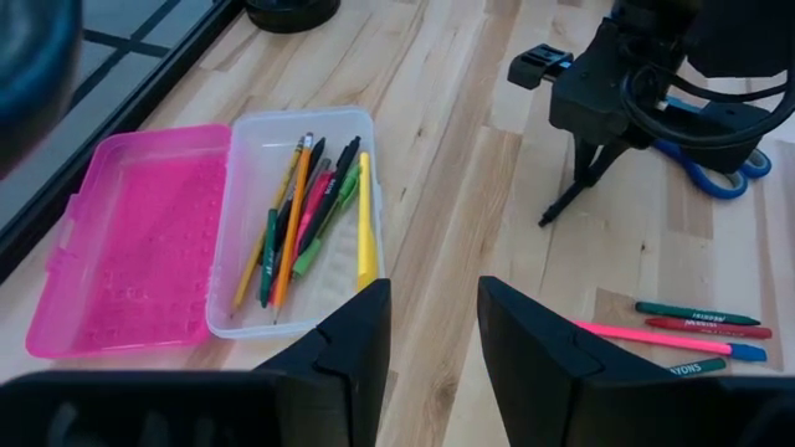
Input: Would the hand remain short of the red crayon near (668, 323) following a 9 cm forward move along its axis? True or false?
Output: true
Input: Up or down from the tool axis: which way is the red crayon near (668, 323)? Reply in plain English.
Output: For pointing at the red crayon near (668, 323), the required vertical shift in the gripper's frame is down.
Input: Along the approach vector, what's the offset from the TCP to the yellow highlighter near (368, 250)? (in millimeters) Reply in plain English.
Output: The approach-axis offset between the TCP and the yellow highlighter near (368, 250) is 215 mm.
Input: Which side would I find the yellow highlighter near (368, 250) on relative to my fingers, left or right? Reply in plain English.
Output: To bring the tool in line with the yellow highlighter near (368, 250), nudge it left.
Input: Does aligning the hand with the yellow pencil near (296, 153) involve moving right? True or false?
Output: false
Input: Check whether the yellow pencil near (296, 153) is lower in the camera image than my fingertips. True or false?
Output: False.
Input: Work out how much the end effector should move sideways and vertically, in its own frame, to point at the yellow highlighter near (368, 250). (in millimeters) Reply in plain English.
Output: The in-plane displacement from the gripper axis to the yellow highlighter near (368, 250) amounts to 38 mm left and 78 mm down.
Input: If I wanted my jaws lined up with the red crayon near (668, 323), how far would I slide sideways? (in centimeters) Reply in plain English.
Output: The left/right displacement of the red crayon near (668, 323) relative to the tool tip is 19.5 cm right.
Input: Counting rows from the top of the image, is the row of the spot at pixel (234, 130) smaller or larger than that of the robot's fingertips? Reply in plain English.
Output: The row number is smaller for the spot at pixel (234, 130).
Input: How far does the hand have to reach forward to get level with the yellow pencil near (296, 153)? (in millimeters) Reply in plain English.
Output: Depth-wise, along the approach, the yellow pencil near (296, 153) lies in front of the fingers by 296 mm.
